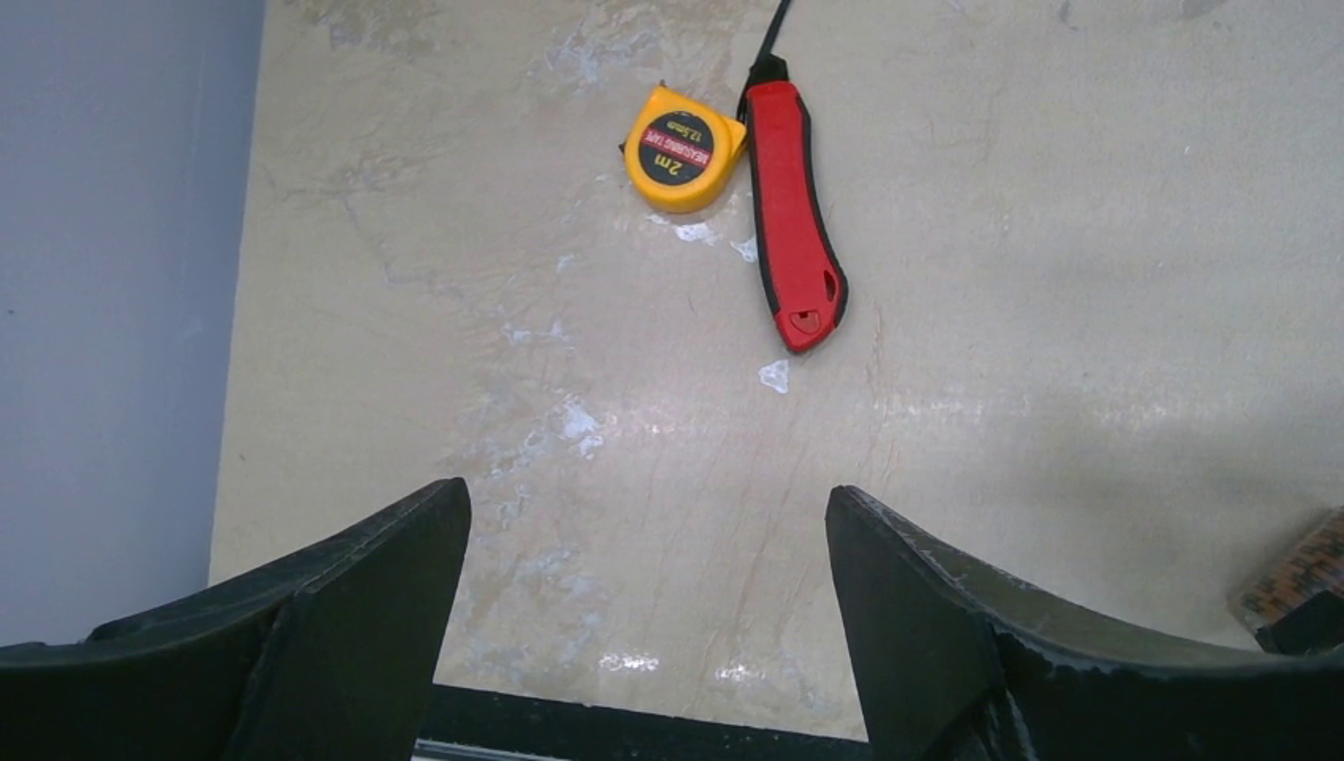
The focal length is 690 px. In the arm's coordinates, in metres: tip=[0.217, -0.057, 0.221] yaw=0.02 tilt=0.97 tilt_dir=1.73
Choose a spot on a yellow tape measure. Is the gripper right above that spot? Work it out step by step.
Yellow tape measure: pixel (683, 143)
Where the gripper would land: (745, 478)
Gap right in the picture ≈ -0.029 m
Gap up in the picture ≈ 0.173 m
Picture right, in the arm's axes = (cos(yaw), sin(yaw)) = (cos(0.02), sin(0.02)) = (1.000, 0.020)
Picture up, in the arm's axes = (-sin(yaw), cos(yaw)) = (-0.020, 1.000)
Move = gap right · picture right + gap up · picture up = -0.029 · (1.000, 0.020) + 0.173 · (-0.020, 1.000) = (-0.032, 0.172) m
New position = tip + move = (0.217, -0.057) + (-0.032, 0.172) = (0.185, 0.115) m
Length of the move = √((-0.032)² + 0.172²) = 0.175 m
Lined up (within 0.02 m)? 0.175 ≥ 0.02, so no
